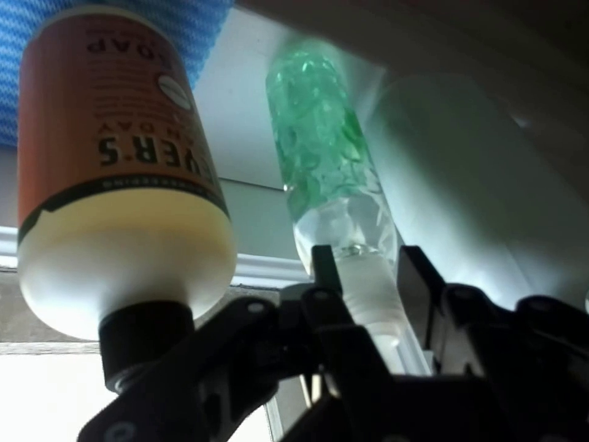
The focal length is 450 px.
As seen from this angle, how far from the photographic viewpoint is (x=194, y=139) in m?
0.150

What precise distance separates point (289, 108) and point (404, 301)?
96 millimetres

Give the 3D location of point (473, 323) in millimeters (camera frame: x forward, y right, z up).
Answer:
(106, 42, -24)

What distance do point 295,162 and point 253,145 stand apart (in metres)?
0.085

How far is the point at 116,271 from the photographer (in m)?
0.117

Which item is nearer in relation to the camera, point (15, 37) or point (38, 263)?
point (38, 263)

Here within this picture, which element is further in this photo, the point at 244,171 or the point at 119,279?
the point at 244,171

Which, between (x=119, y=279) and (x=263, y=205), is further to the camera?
(x=263, y=205)

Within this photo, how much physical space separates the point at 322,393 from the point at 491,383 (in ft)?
0.109

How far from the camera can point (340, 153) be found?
0.183m

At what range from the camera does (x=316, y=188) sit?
17.3cm

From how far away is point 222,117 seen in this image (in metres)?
0.243

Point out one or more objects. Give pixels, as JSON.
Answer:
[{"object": "transparent green-filled bottle", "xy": [327, 147]}]

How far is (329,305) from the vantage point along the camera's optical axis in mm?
122

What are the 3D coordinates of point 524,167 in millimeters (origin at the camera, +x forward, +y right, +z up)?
(205, 103, 24)

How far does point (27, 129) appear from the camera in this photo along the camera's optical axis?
5.37 inches

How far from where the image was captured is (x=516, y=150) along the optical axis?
21.3 centimetres

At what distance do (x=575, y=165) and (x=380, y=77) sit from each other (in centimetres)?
18.8
